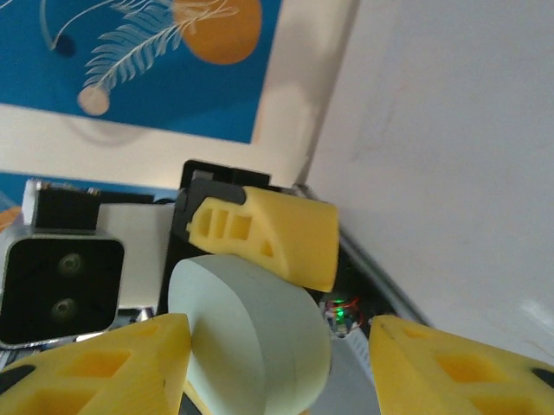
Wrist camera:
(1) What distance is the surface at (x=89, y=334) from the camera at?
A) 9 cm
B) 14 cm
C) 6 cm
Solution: B)
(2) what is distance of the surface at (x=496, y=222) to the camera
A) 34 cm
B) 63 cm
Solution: A)
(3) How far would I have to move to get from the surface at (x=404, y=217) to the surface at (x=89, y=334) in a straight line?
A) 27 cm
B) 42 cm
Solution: B)
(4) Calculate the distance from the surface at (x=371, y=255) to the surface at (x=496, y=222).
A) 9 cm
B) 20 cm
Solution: B)
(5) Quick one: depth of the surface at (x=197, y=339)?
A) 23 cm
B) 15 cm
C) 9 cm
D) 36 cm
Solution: C)
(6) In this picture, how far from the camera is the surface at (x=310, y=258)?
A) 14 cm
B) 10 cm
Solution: B)
